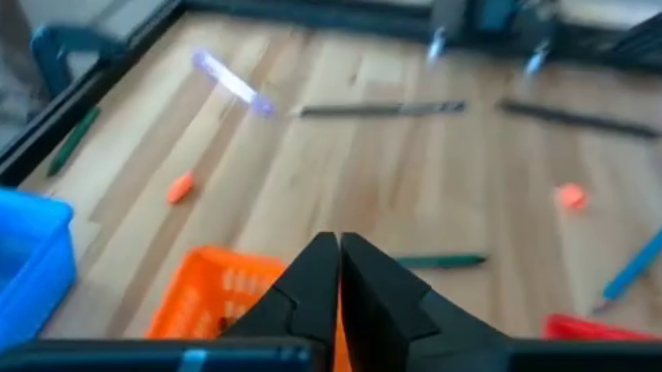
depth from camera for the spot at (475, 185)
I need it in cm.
Somewhere near 35.5 cm.
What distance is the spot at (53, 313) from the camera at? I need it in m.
0.259 m or so.
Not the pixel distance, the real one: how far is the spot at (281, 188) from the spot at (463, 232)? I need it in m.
They're about 0.140 m apart.
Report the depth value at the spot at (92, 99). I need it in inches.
Its depth is about 15.5 in.
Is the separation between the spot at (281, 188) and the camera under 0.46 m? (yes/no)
Yes.
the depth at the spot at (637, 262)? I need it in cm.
About 31.0 cm.
